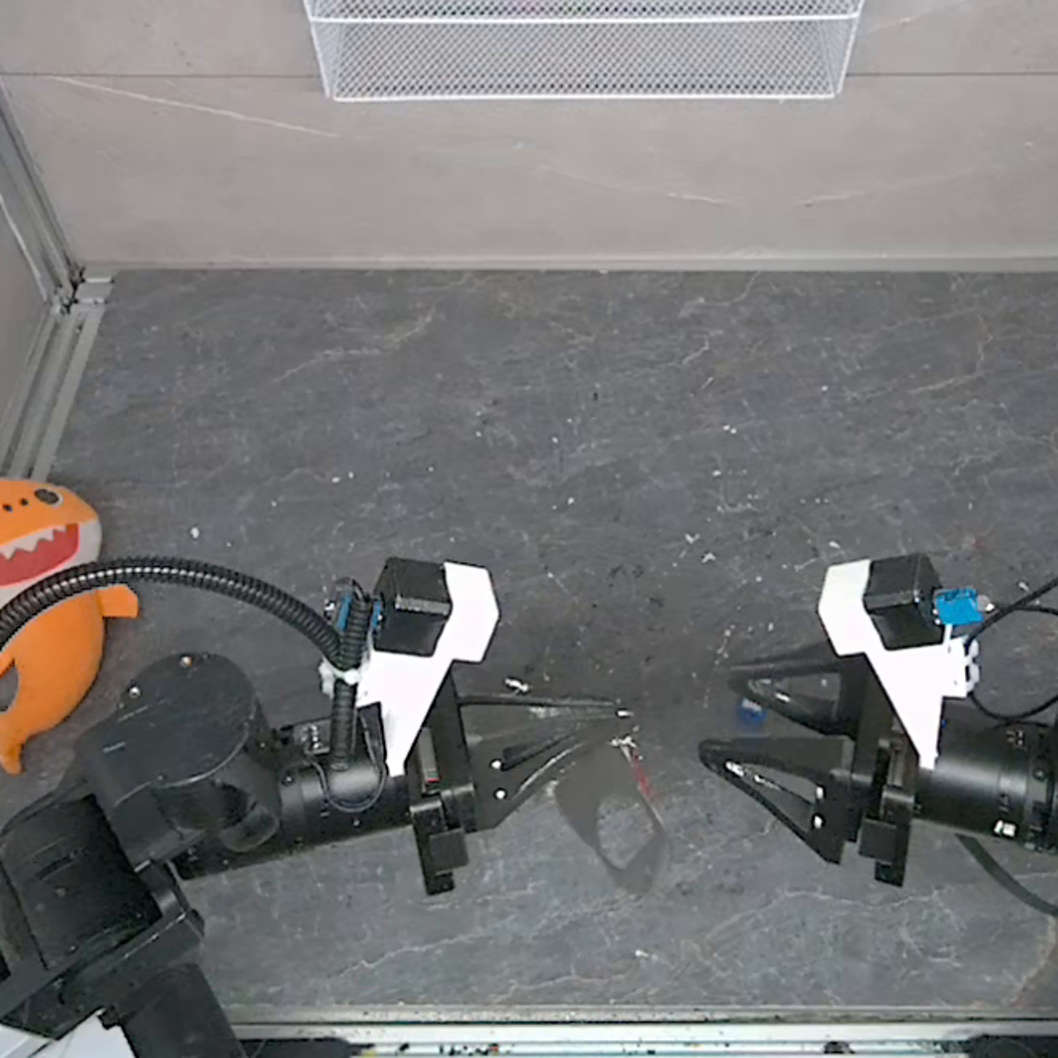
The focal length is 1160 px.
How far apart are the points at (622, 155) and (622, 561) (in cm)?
40.7
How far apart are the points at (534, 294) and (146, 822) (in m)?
0.81
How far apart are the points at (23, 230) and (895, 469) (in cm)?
89.8
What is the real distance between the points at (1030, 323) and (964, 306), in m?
0.07
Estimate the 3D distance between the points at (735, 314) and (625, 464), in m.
0.22
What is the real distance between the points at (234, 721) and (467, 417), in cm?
65.9
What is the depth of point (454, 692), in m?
0.54
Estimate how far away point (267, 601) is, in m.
0.46
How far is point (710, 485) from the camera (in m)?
1.06
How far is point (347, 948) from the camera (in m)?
0.81
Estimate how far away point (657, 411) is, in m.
1.11
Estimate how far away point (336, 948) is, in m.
0.81
